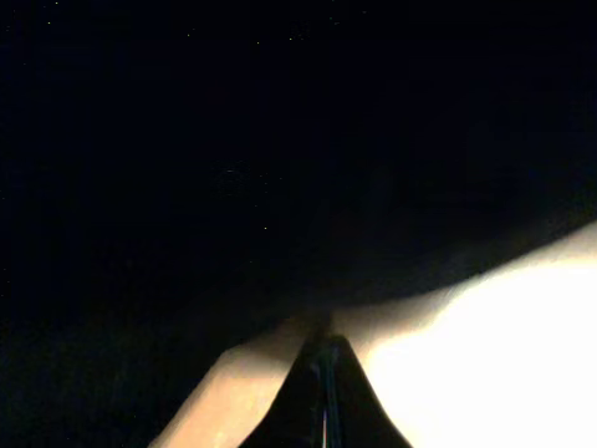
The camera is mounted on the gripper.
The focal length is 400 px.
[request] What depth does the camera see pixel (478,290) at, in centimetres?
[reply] Roughly 9.7 cm.
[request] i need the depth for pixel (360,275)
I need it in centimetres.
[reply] Roughly 10.2 cm.
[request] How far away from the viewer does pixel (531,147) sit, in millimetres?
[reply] Looks like 97 mm.
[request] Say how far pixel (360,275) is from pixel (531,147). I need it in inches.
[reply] Somewhere around 2.1 in.
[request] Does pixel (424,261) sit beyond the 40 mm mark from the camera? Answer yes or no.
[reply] Yes.
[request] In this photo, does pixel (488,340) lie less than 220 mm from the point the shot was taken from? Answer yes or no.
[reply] Yes.
